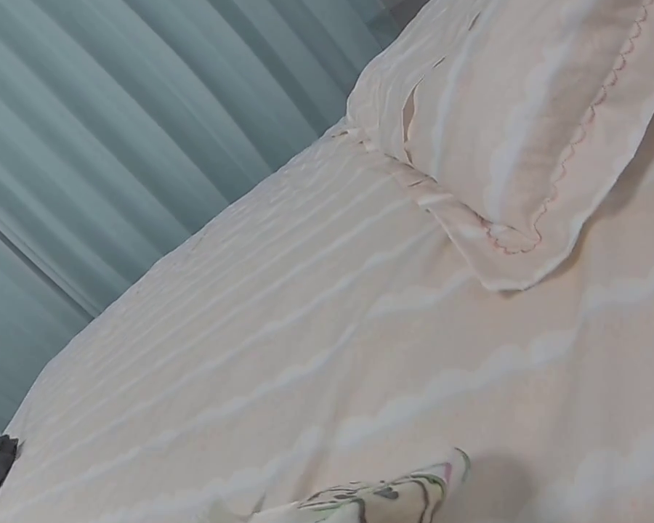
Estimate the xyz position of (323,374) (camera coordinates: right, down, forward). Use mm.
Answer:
(-1, 74, 242)

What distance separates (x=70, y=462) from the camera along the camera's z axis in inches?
15.21

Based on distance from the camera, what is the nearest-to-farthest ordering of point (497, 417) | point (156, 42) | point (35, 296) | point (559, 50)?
1. point (497, 417)
2. point (559, 50)
3. point (156, 42)
4. point (35, 296)

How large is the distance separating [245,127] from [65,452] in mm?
1162

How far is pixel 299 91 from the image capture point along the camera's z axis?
128.5 cm

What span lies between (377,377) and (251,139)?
1.25 meters

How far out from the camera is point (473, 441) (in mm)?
149

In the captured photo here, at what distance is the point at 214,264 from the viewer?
68.4 cm

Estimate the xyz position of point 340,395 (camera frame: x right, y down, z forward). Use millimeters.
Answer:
(9, 79, 216)

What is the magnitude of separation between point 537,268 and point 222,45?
1.30m

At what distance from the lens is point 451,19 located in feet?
1.48

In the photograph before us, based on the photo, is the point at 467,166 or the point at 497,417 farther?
the point at 467,166

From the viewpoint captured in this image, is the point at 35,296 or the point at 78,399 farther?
the point at 35,296

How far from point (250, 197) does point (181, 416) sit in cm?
75.0

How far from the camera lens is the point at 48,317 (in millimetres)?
1484

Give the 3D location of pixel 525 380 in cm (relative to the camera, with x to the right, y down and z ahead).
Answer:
(9.4, 5.1, 16.2)

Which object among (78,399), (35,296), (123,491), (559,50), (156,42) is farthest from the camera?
(35,296)

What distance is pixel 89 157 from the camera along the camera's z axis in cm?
126.5

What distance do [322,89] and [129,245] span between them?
953 millimetres

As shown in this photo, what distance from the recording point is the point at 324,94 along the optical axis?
129.9cm

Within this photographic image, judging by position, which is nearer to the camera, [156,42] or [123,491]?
[123,491]

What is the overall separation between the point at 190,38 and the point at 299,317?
1.24m

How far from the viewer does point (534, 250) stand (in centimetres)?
21.4
